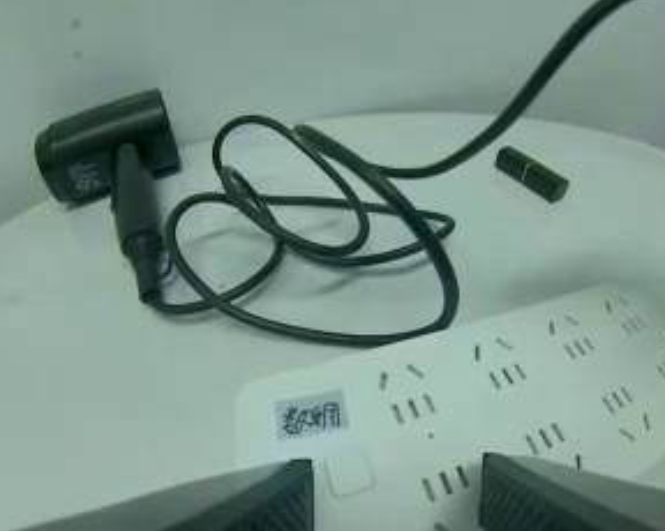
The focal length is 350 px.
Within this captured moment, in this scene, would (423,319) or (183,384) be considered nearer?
(183,384)

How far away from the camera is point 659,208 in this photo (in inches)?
10.64

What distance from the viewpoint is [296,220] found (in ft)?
0.85

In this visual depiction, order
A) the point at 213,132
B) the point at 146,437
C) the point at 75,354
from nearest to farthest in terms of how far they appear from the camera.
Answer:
the point at 146,437 < the point at 75,354 < the point at 213,132

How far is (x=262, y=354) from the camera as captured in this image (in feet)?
0.58

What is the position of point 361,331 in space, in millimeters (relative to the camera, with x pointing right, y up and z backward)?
(15, -36, -185)

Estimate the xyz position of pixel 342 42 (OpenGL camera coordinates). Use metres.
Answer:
(0.004, 0.248, -0.356)

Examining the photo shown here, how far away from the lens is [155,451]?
14.2 centimetres

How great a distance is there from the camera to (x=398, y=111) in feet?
1.42

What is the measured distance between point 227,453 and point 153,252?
0.432ft

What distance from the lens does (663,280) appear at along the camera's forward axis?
0.649 feet

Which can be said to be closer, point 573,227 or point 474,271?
point 474,271

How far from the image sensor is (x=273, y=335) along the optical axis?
0.19m

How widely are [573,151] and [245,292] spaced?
0.41 metres

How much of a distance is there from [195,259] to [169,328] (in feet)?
0.18

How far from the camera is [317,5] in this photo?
32.1 centimetres

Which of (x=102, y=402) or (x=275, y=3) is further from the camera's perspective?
(x=275, y=3)

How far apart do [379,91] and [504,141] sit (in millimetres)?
164

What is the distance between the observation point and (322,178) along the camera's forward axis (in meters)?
0.30

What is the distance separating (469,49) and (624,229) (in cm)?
31.4

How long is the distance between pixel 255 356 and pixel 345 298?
0.06m

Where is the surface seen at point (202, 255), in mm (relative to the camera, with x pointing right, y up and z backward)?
(-88, 7, -234)

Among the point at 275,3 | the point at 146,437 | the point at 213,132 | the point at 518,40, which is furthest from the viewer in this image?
the point at 518,40
